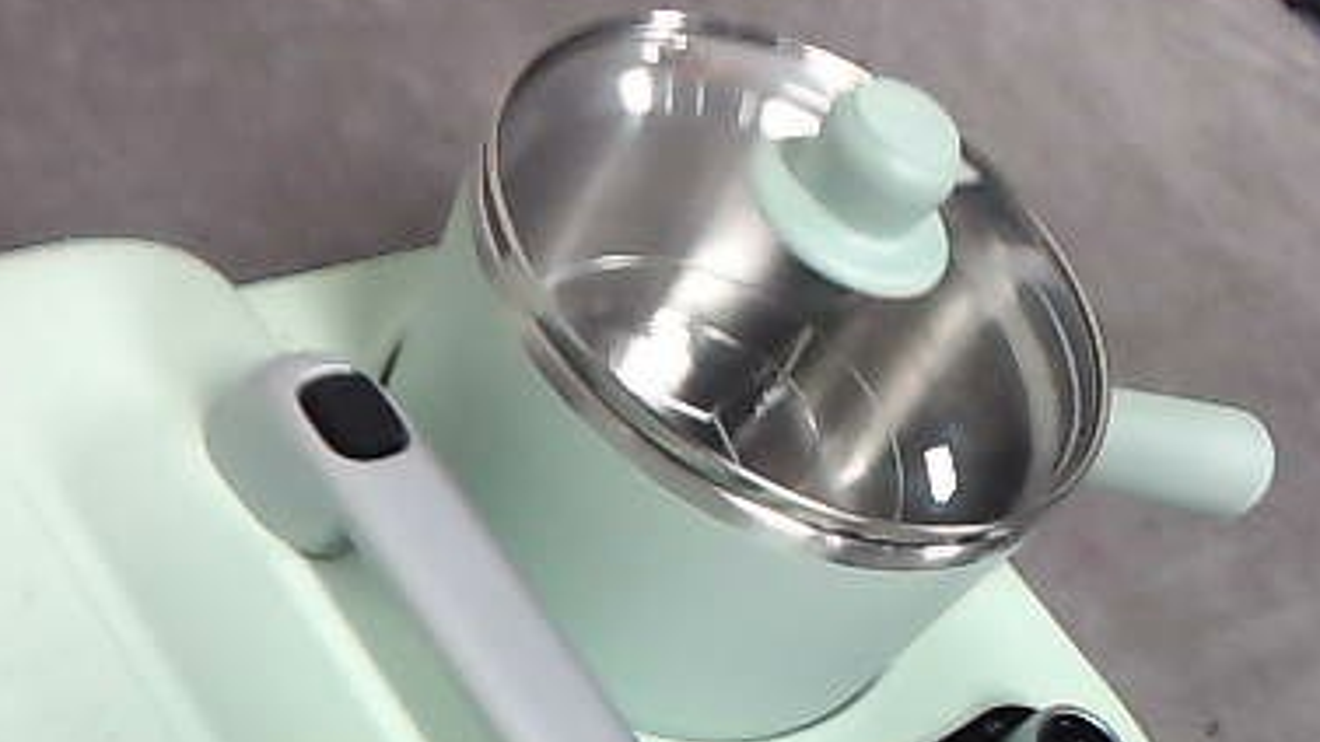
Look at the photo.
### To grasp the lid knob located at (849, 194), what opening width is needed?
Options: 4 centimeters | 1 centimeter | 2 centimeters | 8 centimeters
4 centimeters

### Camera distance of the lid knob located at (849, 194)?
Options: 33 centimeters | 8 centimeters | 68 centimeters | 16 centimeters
33 centimeters

